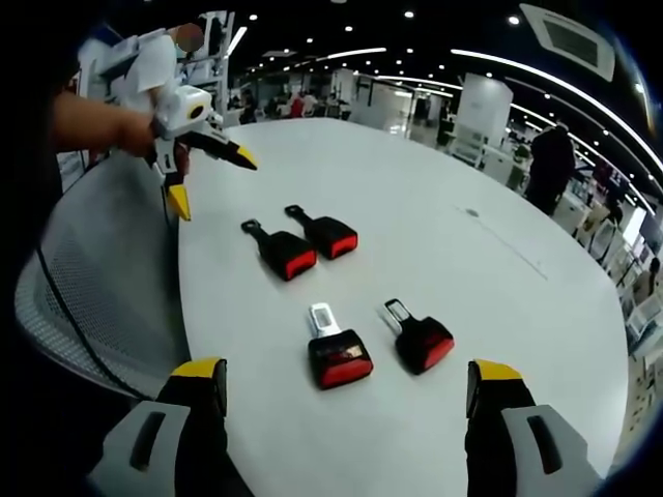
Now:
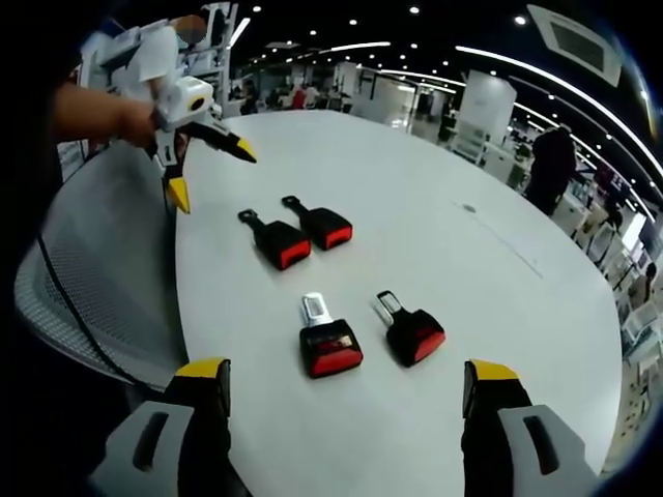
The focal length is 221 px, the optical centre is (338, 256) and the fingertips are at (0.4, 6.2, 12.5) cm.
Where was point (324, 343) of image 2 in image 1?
[334, 354]
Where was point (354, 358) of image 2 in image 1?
[364, 368]
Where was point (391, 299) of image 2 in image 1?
[398, 307]
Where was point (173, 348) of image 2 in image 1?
[178, 360]
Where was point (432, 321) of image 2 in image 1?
[441, 328]
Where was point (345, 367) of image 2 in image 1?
[355, 377]
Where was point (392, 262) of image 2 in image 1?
[397, 269]
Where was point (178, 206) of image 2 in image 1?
[180, 215]
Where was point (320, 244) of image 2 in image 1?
[326, 254]
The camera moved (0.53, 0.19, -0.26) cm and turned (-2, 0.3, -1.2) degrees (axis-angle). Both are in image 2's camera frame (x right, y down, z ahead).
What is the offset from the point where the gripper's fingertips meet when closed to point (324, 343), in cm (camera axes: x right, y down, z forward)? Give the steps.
Match in image 1: (334, 354)
Lens distortion: small
With the camera's turn undone = (334, 354) rotated by (2, -0.3, 1.2) degrees = (331, 345)
Disparity in x = 331 - 324 = 7 px, too small to triangulate
Depth by eye: about 18.4 cm
Right of the camera: about -1.2 cm
Down from the camera: about 7.7 cm
From the fingertips = (right, down, depth) - fingertips = (-1.2, 7.7, 18.4) - (0.4, 6.2, 12.5) = (-1.6, 1.5, 5.9) cm
Between the fingers? no
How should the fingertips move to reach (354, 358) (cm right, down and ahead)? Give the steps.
Match in image 1: (364, 368)
Lens distortion: small
With the camera's turn undone = (364, 368) rotated by (2, -0.3, 1.2) degrees = (360, 359)
Disparity in x = 360 - 354 = 6 px, too small to triangulate
Depth by eye: about 18.3 cm
Right of the camera: about 1.5 cm
Down from the camera: about 9.2 cm
From the fingertips = (right, down, depth) - fingertips = (1.5, 9.2, 18.3) - (0.4, 6.2, 12.5) = (1.1, 3.0, 5.8) cm
Between the fingers? no
